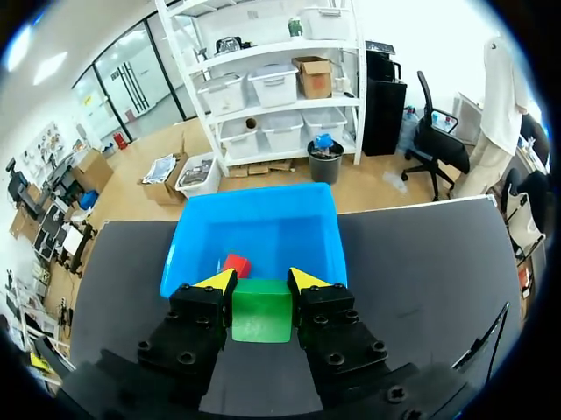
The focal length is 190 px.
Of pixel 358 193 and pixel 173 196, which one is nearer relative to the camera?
pixel 358 193

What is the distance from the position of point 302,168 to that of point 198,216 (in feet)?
4.184

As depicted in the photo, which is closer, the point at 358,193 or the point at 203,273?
the point at 203,273

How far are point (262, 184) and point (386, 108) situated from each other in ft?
3.858

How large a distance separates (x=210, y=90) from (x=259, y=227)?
105.9cm

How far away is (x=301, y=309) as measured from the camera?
0.068m

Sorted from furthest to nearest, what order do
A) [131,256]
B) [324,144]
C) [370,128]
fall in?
[370,128]
[324,144]
[131,256]

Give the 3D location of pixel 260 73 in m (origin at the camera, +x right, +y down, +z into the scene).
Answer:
(-0.059, -0.831, 0.955)

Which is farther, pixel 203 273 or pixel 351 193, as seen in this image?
pixel 351 193

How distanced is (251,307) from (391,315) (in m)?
0.219

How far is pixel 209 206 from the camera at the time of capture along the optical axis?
29.6cm

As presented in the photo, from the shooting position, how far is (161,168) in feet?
4.651

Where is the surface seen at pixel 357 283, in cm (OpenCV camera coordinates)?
(12.0, 10.9, 22.0)

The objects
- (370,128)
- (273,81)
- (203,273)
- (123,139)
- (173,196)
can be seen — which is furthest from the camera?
(123,139)

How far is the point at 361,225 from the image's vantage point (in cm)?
27.5

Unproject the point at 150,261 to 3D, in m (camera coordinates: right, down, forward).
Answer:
(-0.238, 0.113, 0.301)

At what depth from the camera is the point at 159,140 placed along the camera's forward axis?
2.462 meters

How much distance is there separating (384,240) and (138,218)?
1861mm

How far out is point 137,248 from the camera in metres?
0.326

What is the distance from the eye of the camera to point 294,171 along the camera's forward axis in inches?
58.42

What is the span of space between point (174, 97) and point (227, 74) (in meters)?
2.115

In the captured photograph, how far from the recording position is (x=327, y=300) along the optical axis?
68 millimetres

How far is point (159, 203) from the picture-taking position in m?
1.474
